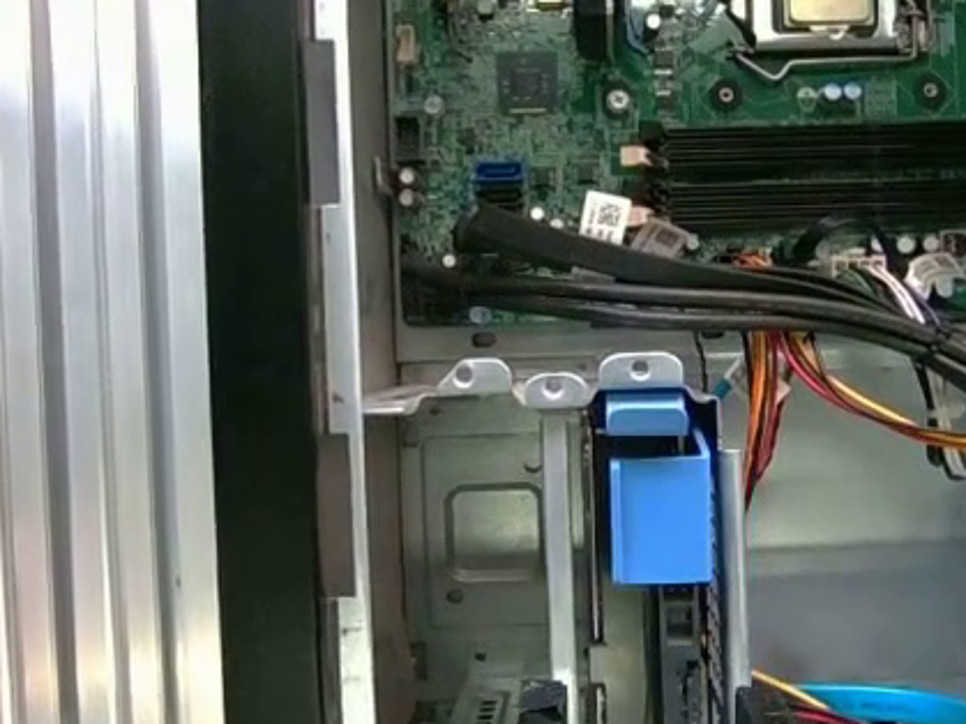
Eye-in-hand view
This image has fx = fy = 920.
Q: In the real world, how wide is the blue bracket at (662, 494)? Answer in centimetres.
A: 2.1 centimetres.
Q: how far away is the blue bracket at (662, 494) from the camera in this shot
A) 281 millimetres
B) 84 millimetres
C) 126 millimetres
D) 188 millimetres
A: D
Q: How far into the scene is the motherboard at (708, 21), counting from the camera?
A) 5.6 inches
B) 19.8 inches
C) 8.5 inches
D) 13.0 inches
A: D
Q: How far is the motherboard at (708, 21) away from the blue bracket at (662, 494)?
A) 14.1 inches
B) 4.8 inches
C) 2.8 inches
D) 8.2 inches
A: D
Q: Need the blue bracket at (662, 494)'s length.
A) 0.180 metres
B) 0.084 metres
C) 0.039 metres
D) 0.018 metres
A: C
